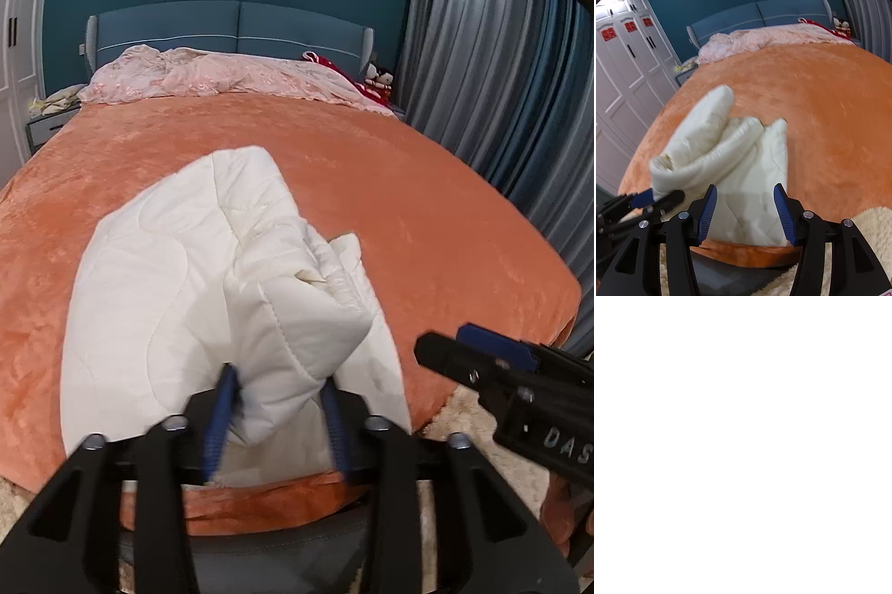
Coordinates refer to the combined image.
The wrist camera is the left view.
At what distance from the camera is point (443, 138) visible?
1546 millimetres

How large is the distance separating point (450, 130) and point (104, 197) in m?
2.009

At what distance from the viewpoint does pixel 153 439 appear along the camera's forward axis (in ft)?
0.195

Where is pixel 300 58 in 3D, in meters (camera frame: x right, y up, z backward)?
(0.061, 1.550, -1.345)

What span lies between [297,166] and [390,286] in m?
0.369

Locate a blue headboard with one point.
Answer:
(229, 32)

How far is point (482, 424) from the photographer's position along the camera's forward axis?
247mm

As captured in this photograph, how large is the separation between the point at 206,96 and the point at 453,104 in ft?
5.201

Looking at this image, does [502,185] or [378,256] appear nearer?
[378,256]

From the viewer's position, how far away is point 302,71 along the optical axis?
121.5cm

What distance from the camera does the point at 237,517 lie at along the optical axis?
189mm

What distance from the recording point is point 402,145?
0.947 metres

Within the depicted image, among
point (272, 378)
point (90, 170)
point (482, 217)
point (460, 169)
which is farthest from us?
point (460, 169)

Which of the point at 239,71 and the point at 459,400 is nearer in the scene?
the point at 459,400

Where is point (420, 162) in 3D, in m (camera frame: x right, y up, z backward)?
(0.435, 0.465, -0.837)

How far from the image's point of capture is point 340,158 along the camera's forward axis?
67.6 cm

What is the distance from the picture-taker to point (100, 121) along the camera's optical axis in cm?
71.5

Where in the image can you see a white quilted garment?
(167,292)

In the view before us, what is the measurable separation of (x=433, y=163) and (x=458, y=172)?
133mm

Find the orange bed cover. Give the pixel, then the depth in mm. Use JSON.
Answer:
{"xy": [413, 206], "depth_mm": 575}
